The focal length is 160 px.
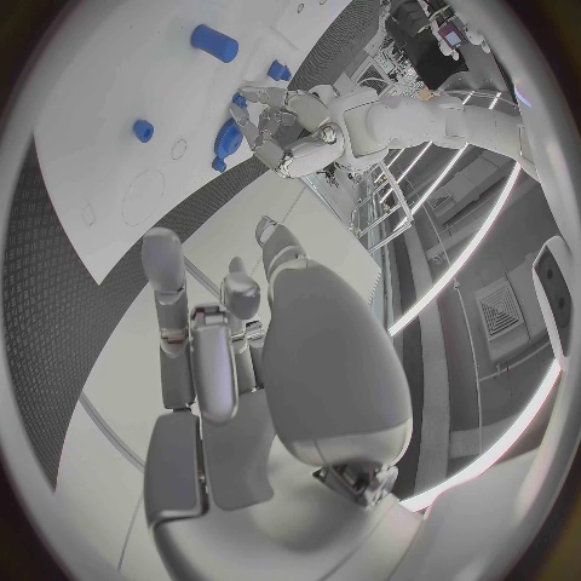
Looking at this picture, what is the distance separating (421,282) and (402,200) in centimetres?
163.0

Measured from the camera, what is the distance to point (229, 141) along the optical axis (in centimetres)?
20.8

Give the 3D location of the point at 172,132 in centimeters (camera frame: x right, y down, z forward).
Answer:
(-12.2, -13.7, 11.8)

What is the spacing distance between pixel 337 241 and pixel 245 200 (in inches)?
31.43

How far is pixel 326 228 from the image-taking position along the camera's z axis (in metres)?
1.311

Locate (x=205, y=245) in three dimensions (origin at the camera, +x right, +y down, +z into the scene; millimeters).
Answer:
(-541, -249, 1007)

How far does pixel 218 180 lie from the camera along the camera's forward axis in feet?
1.054

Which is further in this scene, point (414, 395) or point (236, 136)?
point (414, 395)

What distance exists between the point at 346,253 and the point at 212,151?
1331 millimetres

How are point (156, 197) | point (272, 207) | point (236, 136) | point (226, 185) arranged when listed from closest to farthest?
point (156, 197) → point (236, 136) → point (226, 185) → point (272, 207)

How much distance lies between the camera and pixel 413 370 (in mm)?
1798

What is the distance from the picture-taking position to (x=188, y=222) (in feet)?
1.021

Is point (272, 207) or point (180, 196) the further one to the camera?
point (272, 207)

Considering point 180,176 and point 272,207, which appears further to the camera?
point 272,207

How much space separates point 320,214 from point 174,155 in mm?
1277

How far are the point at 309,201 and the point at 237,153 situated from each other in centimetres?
107.6

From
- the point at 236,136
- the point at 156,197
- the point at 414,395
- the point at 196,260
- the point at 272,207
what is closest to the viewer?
the point at 156,197

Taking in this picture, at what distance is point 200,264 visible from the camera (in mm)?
1001

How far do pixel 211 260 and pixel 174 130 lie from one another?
3.266 feet

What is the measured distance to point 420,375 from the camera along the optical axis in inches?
66.38

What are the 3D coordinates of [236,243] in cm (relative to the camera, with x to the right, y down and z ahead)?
(-34.9, -27.0, 111.7)

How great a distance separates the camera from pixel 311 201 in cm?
126.8

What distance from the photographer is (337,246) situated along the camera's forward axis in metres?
1.348
